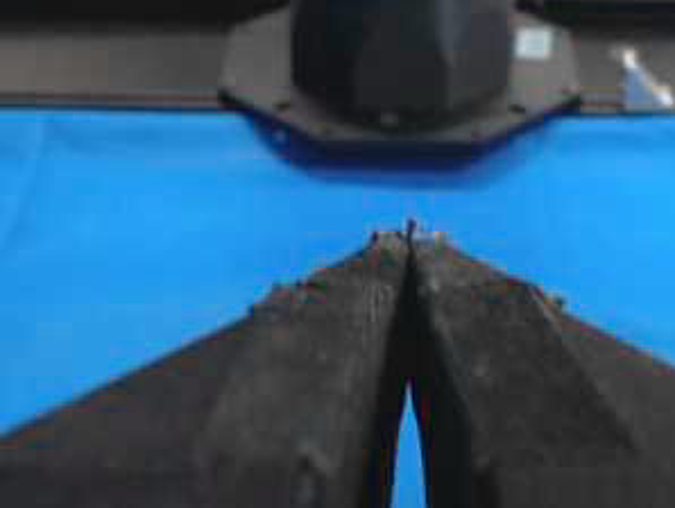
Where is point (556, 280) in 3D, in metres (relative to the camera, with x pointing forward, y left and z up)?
(0.677, -0.103, -0.012)

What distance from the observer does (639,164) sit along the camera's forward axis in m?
0.77

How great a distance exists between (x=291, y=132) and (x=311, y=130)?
0.050 ft

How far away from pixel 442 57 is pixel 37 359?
0.28m

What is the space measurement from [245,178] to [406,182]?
0.09 meters

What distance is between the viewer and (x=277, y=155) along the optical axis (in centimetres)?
78.2

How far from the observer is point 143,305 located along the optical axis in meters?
0.67

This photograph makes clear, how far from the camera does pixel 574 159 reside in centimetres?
77.5

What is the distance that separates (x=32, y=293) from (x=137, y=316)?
0.05m

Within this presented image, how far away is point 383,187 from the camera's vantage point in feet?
2.47

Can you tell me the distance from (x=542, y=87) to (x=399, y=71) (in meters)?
0.10

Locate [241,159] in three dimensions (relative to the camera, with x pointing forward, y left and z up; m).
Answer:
(0.780, 0.052, 0.051)

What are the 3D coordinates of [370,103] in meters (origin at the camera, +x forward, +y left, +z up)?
(0.783, -0.018, 0.082)

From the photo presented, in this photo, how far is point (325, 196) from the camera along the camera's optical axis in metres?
0.74

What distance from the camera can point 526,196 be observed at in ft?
2.44

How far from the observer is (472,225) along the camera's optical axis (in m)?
0.72

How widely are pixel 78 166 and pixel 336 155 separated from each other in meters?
0.14

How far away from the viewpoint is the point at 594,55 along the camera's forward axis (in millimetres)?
890
